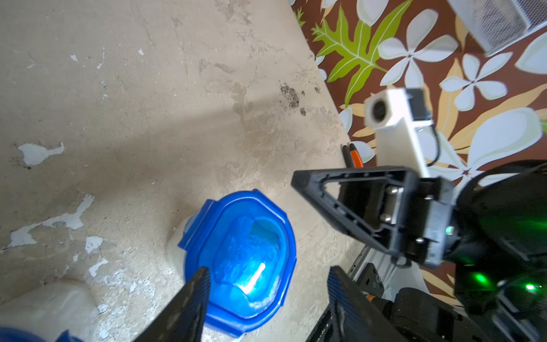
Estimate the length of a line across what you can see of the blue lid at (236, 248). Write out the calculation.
True size ≈ 8.5 cm
Edges: (215, 201), (268, 319)
Size in pixels = sqrt((268 - 215)^2 + (319 - 201)^2) = 129 px
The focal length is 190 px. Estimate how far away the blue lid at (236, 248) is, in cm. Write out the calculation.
Distance = focal length * true size / size in pixels = 190 * 8.5 / 129 = 12.5 cm
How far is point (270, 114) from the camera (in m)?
0.379
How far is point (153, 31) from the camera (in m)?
0.284
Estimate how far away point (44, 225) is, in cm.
18.0
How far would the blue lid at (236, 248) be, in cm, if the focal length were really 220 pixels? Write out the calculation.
Distance = focal length * true size / size in pixels = 220 * 8.5 / 129 = 14.5 cm
